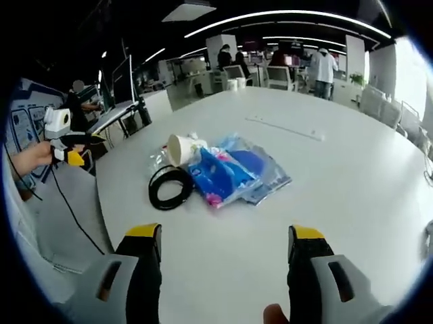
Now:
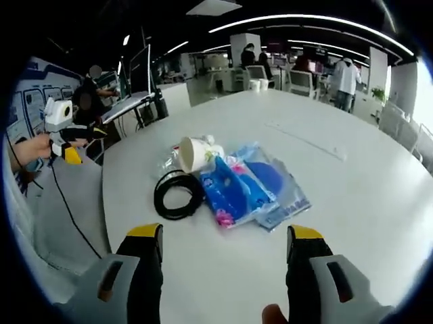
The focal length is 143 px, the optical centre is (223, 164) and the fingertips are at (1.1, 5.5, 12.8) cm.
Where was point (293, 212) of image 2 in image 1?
[276, 187]
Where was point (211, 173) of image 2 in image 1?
[198, 164]
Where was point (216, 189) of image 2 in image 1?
[204, 176]
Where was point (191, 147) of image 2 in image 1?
[178, 143]
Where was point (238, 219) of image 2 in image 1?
[226, 197]
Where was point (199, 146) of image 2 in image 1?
[185, 141]
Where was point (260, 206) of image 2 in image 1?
[244, 184]
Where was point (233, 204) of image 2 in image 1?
[220, 186]
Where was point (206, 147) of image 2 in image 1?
[191, 141]
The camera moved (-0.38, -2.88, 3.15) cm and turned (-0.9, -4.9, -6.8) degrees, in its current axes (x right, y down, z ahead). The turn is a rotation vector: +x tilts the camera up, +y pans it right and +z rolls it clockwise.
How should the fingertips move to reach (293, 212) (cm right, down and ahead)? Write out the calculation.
Same point in image 1: (276, 187)
Lens distortion: too large to triangulate
Depth by eye ≈ 20.4 cm
Right of the camera ≈ 11.5 cm
Down from the camera ≈ 7.9 cm
From the fingertips = (right, down, depth) - fingertips = (11.5, 7.9, 20.4) - (1.1, 5.5, 12.8) = (10.4, 2.4, 7.6) cm
Between the fingers? no
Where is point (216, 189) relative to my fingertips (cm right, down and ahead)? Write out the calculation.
Same point in image 1: (204, 176)
Lens distortion: small
Without the rotation = (204, 176) rotated by (0.9, 4.9, 6.8) degrees = (215, 172)
Parallax in y = 172 - 189 = -17 px
Pixels from centre = 172 - 164 = 8 px
Depth = (focal length * move down - pixels from centre * move ahead) / parallax = (143 * (-2.88) - 8 * 3.15) / (-17) = (-411.84 - 25.2) / (-17) = -437.04 / (-17) = 25.7 cm
Right of the camera = (x - centre x) * depth / focal length = (216 - 223) * 25.7 / 143 = -1.3 cm
Down from the camera = (y - centre y) * depth / focal length = (189 - 164) * 25.7 / 143 = 4.5 cm
From the fingertips = (right, down, depth) - fingertips = (-1.3, 4.5, 25.7) - (1.1, 5.5, 12.8) = (-2.4, -1.0, 12.9) cm
Between the fingers? no
